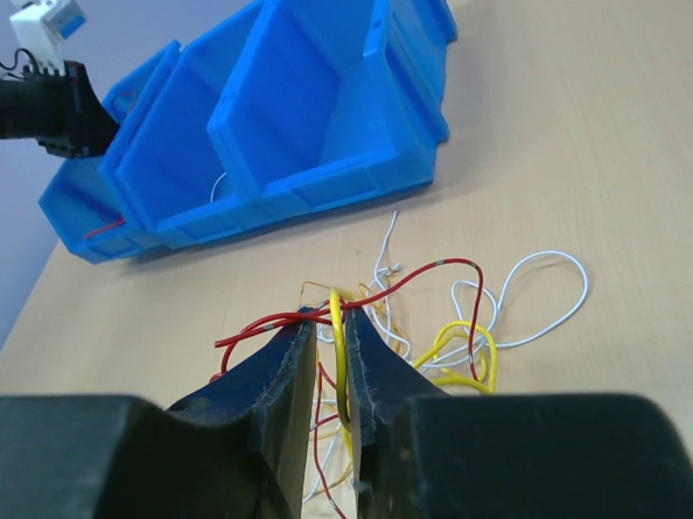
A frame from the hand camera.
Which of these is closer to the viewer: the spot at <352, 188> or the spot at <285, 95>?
the spot at <352, 188>
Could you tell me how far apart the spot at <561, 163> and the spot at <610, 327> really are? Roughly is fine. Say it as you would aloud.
twelve centimetres
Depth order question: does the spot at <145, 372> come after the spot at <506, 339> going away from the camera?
yes
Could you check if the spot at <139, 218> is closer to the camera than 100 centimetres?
yes
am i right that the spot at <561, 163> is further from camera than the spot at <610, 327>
yes
